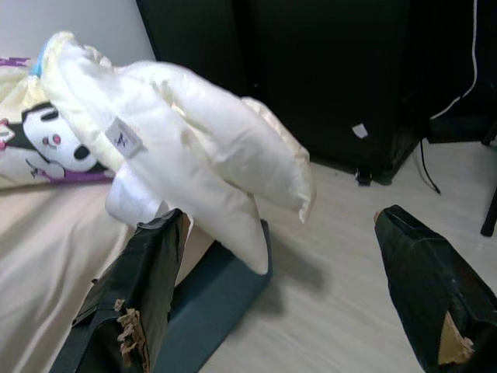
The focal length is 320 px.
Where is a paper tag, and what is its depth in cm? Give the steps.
Location: (123, 137)
Edge pixels: (111, 125), (135, 151)
Span in pixels = √((135 − 111)² + (151 − 125)²) = 35 px
Actual span ≈ 4.1 cm
Depth = focal length × actual span ÷ span in pixels = 320 × 4.1 ÷ 35 = 37.5 cm
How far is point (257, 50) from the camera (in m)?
0.94
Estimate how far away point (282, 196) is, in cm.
45.0
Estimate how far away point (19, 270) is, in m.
0.32
